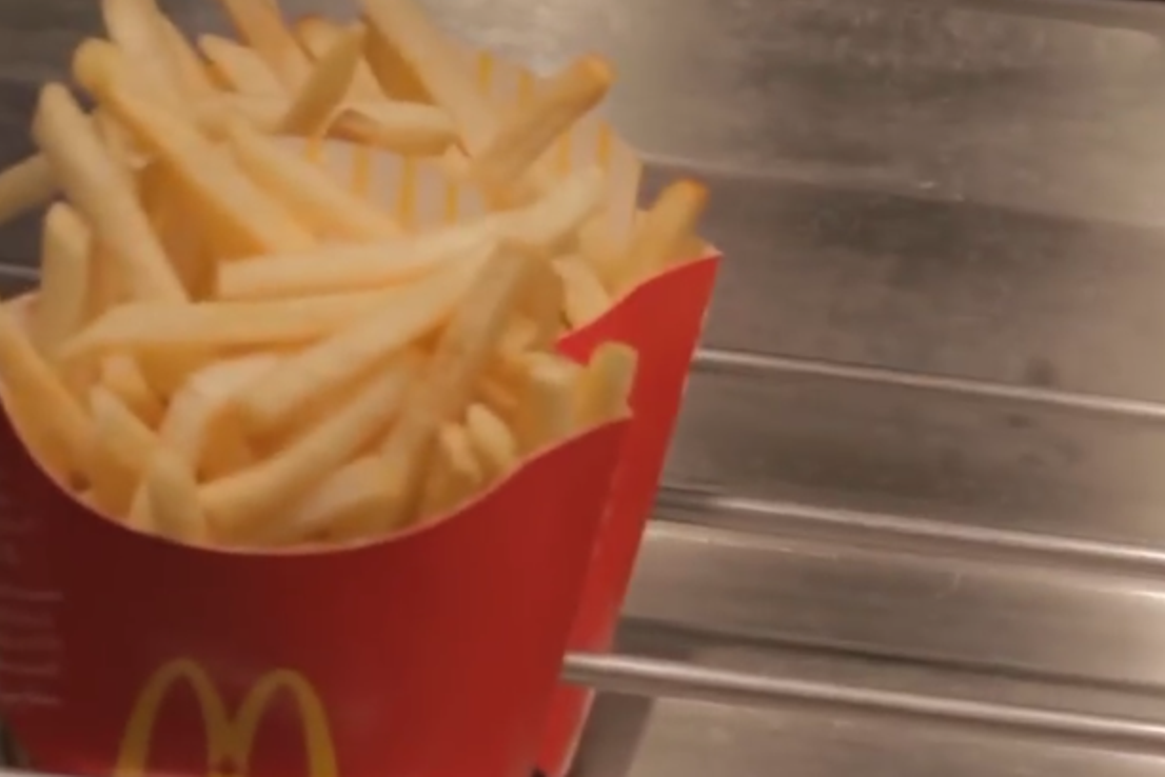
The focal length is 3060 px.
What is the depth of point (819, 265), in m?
0.765
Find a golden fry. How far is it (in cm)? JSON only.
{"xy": [103, 197], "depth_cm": 50.3}
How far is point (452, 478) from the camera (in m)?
0.487
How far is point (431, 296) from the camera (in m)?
0.492
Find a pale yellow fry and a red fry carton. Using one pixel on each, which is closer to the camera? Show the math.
Pale yellow fry: pixel (217, 324), depth ≈ 49.2 cm
Red fry carton: pixel (655, 387), depth ≈ 57.7 cm
Depths: 49.2 < 57.7
Closer: pale yellow fry
